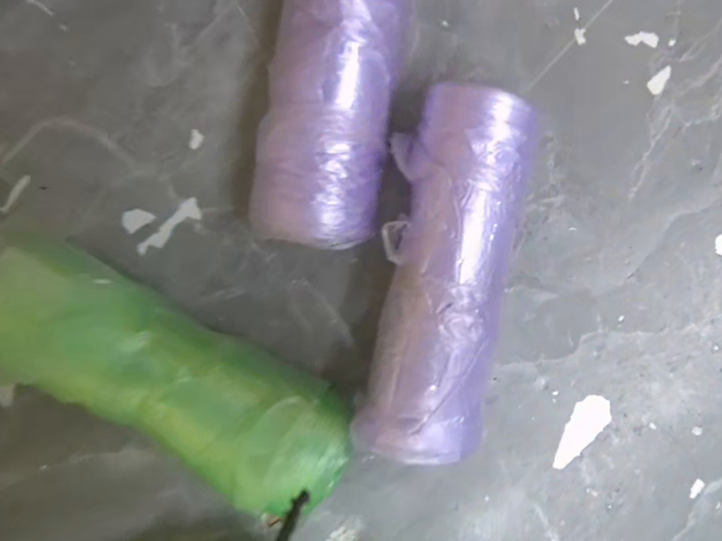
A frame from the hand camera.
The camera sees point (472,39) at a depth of nineteen centimetres.
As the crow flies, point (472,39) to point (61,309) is fourteen centimetres.
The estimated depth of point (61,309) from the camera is seventeen centimetres.
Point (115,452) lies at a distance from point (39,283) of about six centimetres.
